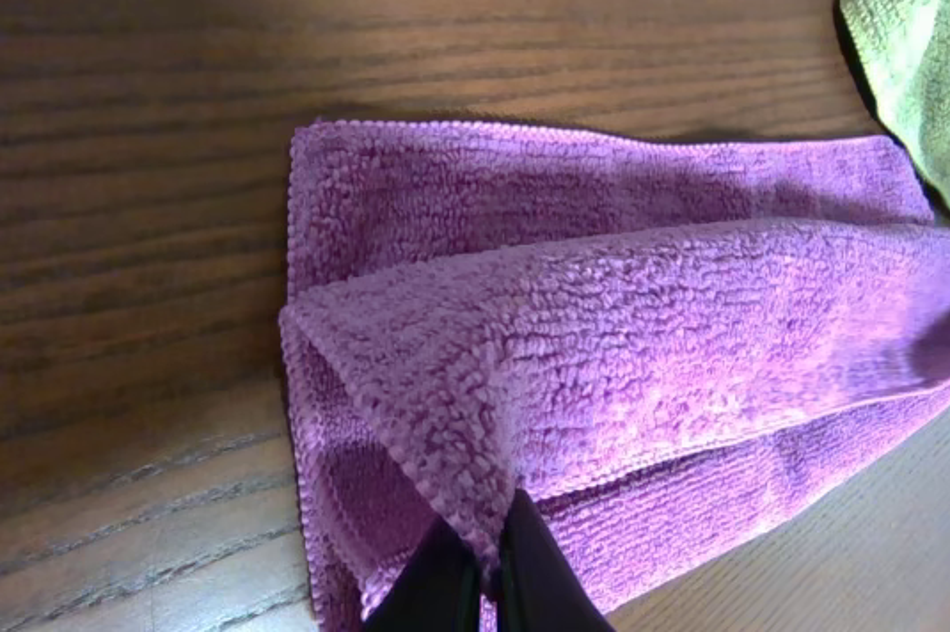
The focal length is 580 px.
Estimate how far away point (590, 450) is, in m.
0.124
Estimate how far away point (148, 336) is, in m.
0.108
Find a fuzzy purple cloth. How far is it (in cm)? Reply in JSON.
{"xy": [640, 329], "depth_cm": 12.3}
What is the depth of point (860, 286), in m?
0.193
